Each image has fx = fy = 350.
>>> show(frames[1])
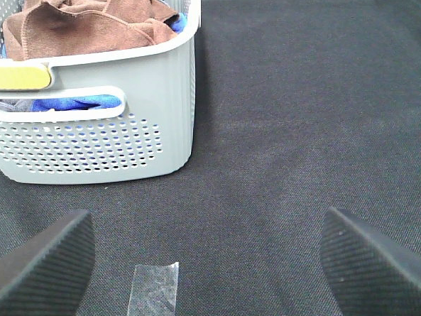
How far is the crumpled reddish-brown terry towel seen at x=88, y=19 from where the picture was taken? Roughly 43.8 cm
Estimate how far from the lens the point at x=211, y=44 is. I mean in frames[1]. Roughly 60.4 cm
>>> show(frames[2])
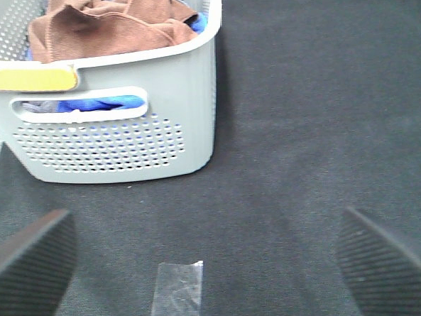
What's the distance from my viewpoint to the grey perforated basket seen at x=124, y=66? Roughly 27.9 cm
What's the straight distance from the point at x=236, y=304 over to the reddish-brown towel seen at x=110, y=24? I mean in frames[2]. Roughly 36.4 cm
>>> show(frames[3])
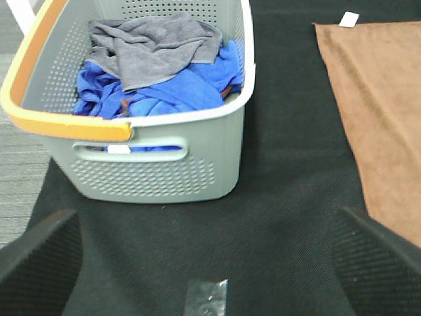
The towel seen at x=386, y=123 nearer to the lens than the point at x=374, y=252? No
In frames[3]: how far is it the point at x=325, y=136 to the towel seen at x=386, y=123 Roughly 10.0 cm
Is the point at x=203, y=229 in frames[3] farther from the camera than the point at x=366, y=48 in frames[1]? No
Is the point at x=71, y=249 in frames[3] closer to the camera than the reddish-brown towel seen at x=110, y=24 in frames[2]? Yes
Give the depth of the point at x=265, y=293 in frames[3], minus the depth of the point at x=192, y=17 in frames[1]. 11.7 cm
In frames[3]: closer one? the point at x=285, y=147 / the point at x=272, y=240 The point at x=272, y=240
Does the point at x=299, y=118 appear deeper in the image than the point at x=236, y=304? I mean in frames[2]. Yes
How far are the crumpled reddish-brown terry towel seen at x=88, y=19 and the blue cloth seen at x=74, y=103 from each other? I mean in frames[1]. Roughly 16.4 cm
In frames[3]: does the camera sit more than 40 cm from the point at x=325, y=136 Yes
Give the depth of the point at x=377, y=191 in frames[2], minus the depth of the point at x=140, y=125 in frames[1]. 6.6 cm
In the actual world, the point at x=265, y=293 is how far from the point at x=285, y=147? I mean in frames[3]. Roughly 21.7 cm
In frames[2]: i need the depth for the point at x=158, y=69 Roughly 28.8 cm
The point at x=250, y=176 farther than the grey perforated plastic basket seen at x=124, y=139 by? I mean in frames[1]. Roughly 7.7 cm
